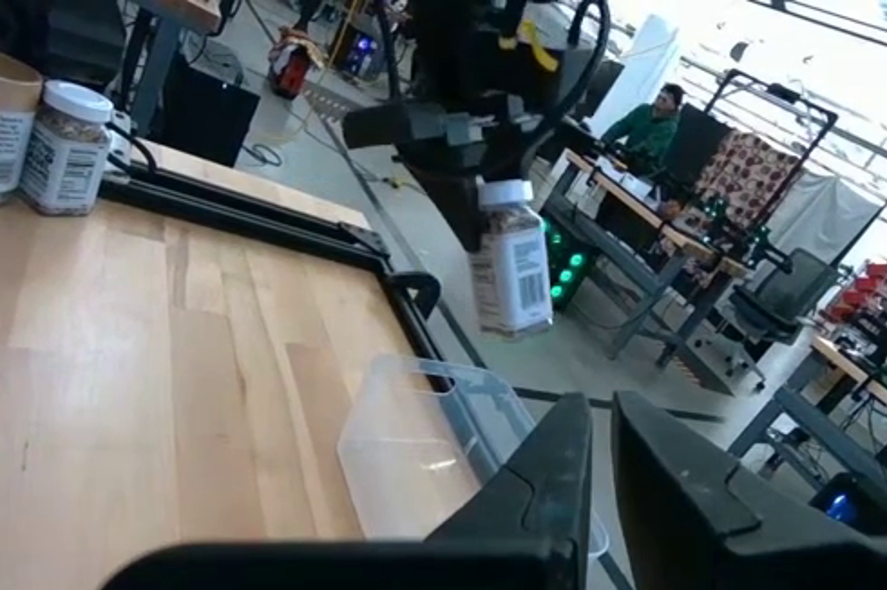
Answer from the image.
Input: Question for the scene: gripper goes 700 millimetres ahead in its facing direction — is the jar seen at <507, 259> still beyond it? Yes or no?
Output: no
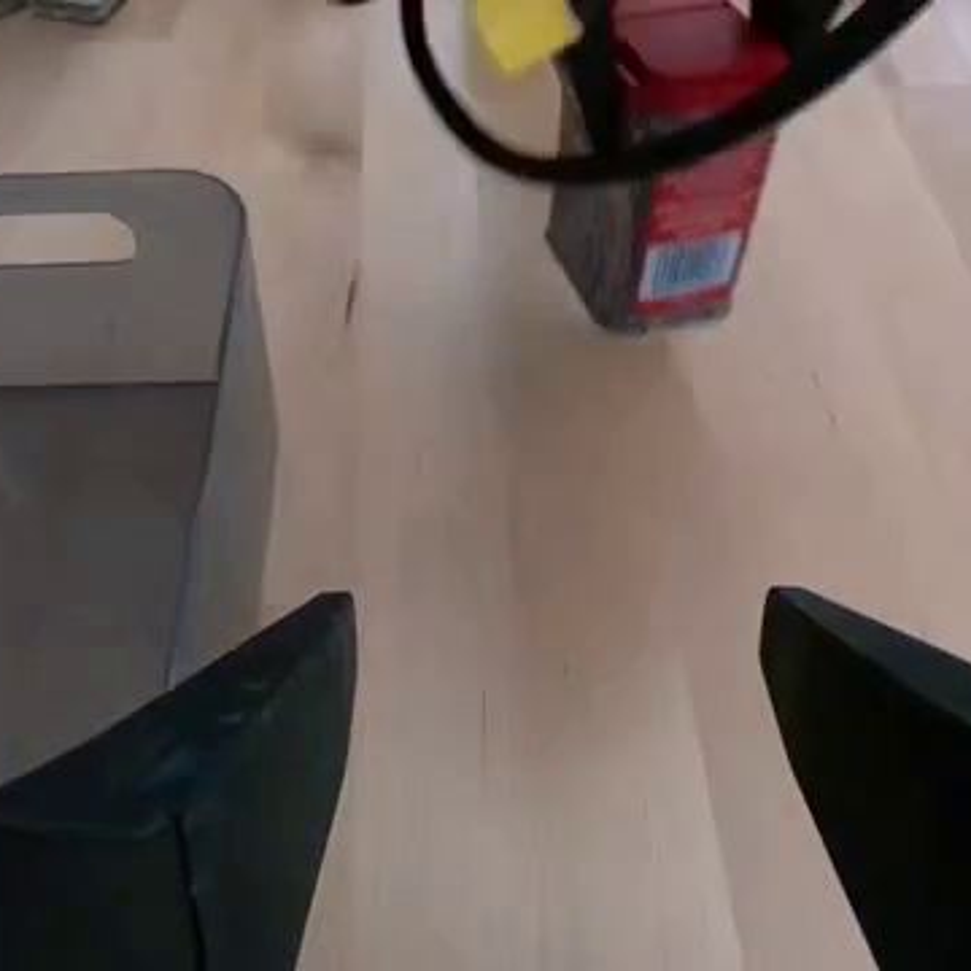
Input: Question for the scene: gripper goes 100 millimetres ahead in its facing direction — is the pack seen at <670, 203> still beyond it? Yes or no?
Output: yes
